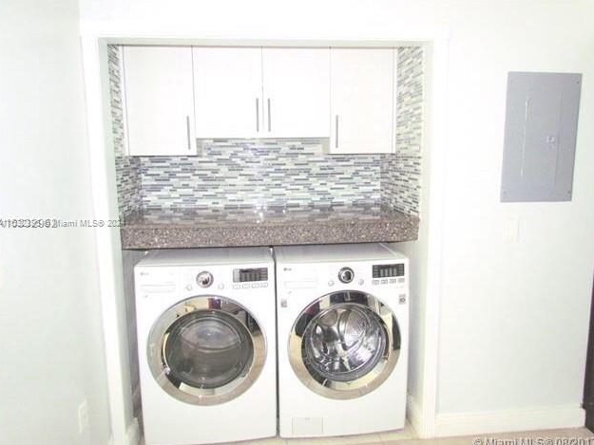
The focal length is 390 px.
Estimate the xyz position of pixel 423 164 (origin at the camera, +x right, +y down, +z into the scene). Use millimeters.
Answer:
(594, -272, 1832)

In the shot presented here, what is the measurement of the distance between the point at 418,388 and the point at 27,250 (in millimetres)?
1816

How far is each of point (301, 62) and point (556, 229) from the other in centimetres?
151

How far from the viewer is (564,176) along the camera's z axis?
1.81 metres

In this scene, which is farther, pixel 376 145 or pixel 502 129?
pixel 376 145

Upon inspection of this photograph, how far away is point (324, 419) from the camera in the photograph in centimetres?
191

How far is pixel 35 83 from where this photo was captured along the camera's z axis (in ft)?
4.17

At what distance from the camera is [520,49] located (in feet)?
5.65

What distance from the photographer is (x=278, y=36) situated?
165 cm

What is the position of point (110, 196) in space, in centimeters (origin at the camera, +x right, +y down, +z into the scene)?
(-81, -11, 171)

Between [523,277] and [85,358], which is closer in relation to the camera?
[85,358]

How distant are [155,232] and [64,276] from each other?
43cm

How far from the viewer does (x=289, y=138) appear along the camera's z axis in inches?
88.0

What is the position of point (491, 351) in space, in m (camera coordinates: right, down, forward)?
(0.96, 0.64, 1.93)

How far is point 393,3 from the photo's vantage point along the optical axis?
1.66 meters

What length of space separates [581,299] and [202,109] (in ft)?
7.01

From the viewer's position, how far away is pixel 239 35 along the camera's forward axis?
1.63 metres

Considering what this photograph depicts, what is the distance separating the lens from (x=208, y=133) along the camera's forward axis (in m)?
2.06

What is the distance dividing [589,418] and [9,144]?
2.78 m

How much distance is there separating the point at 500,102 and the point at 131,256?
6.51 feet

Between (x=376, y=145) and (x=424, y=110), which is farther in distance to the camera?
(x=376, y=145)
